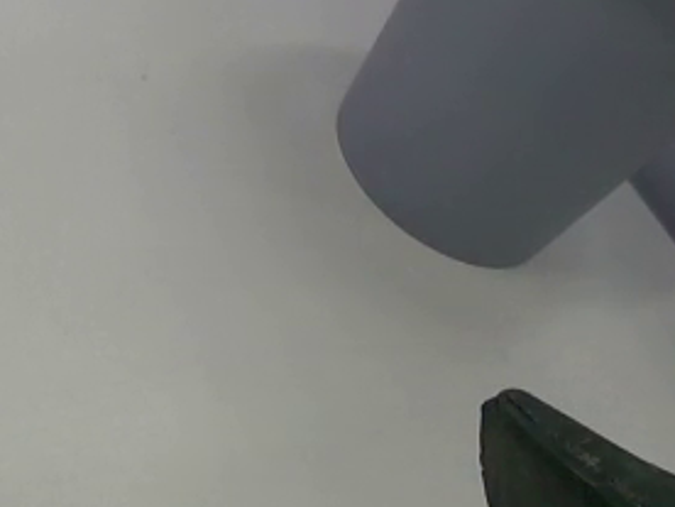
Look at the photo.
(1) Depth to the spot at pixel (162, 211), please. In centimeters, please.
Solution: approximately 58 centimeters
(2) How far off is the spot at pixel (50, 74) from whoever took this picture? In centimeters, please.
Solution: approximately 60 centimeters
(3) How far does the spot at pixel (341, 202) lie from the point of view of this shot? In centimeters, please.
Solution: approximately 67 centimeters
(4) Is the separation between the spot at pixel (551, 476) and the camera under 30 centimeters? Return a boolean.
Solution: true
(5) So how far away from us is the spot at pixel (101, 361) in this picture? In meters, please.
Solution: approximately 0.49 meters
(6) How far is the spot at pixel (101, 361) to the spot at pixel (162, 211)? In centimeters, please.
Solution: approximately 12 centimeters
